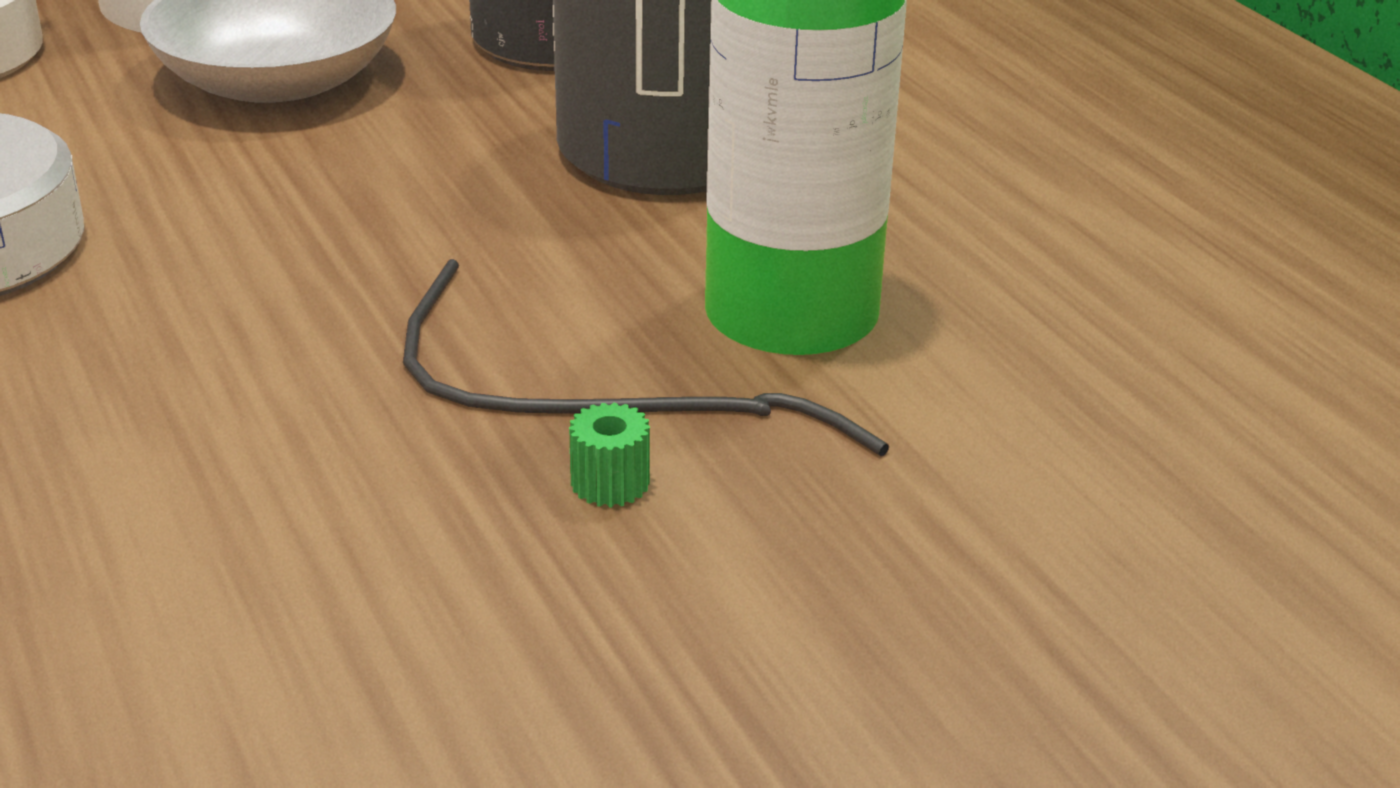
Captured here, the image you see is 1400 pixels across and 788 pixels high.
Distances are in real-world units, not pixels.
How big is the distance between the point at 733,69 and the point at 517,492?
0.475 ft

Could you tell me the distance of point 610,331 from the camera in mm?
630

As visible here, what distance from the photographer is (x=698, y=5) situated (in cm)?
66.0

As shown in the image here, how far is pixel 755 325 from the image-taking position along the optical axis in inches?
24.30

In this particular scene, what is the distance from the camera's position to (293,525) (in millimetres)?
542

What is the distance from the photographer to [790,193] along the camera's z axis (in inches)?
23.06

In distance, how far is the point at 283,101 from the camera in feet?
2.494

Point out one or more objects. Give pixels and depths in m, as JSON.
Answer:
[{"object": "bowl", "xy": [267, 42], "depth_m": 0.805}]

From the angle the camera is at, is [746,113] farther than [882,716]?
Yes

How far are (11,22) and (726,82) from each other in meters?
0.354

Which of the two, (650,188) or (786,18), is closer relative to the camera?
(786,18)

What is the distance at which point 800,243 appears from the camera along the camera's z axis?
596mm

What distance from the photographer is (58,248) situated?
0.649 metres

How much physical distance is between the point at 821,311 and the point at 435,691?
7.69 inches

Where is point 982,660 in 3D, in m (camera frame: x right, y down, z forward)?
(0.075, 0.071, 0.500)

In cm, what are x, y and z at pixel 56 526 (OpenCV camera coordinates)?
(-18.5, 3.8, 53.9)

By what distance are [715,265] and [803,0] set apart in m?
0.105

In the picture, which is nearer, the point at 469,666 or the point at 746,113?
the point at 469,666
